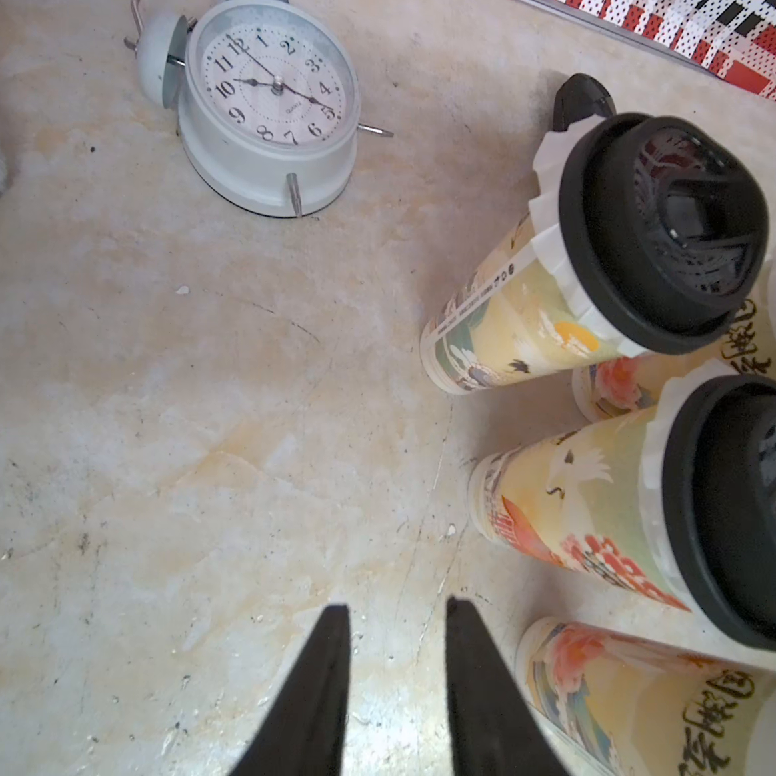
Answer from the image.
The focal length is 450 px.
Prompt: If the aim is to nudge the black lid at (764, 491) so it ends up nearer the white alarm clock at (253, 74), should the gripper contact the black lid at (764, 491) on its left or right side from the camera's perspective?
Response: right

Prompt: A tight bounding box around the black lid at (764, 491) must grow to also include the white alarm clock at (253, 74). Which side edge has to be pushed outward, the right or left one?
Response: left

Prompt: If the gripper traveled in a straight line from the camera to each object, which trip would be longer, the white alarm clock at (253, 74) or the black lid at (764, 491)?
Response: the white alarm clock

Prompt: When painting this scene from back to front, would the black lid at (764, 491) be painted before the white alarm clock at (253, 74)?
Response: no

